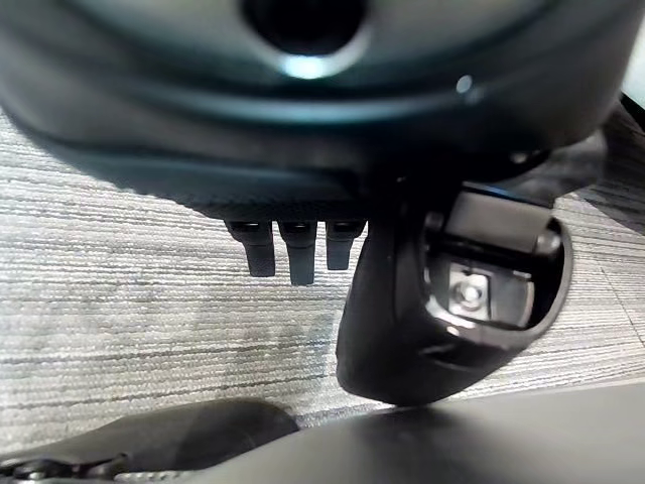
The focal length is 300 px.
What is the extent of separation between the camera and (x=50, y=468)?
11.6cm

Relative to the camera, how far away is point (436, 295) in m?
0.065

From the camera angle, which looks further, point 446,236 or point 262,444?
point 262,444

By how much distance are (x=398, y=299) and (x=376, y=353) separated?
25mm

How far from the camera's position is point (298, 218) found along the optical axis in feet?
0.290

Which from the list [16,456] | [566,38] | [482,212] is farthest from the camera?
[16,456]

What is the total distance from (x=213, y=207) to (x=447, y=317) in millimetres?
61

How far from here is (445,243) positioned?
0.068 m

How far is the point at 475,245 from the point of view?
0.221ft

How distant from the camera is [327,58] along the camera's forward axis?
0.153ft

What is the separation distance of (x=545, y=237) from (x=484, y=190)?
0.057 ft

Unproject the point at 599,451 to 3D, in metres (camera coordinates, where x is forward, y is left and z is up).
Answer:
(0.122, -0.103, -0.076)

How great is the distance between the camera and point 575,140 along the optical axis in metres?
0.062

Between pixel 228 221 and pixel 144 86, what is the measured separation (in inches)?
1.96

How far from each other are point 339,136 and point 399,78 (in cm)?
1.4

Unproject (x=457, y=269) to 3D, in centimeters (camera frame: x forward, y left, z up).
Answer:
(6.6, -2.6, -0.3)

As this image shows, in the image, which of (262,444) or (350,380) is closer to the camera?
(350,380)

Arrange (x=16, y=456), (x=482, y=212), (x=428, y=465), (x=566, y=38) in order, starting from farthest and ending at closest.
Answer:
(x=16, y=456), (x=428, y=465), (x=482, y=212), (x=566, y=38)

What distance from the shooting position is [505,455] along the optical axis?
0.360 feet

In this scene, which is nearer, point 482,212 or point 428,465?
point 482,212

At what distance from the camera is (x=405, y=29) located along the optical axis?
0.144ft

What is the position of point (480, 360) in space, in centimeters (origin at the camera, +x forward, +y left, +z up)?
(6.8, -3.1, -2.2)
